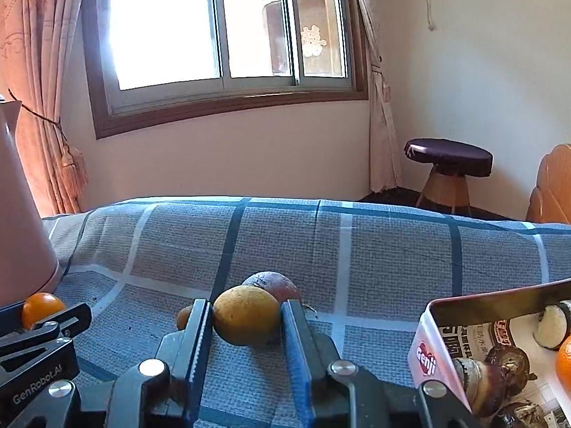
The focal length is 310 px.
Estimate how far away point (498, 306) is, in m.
0.167
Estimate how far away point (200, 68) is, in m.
1.228
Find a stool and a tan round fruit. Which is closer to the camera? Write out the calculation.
Stool: pixel (453, 160), depth ≈ 143.8 cm
Tan round fruit: pixel (247, 317), depth ≈ 11.1 cm
Depths: 11.1 < 143.8
Answer: tan round fruit
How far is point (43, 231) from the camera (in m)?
0.305
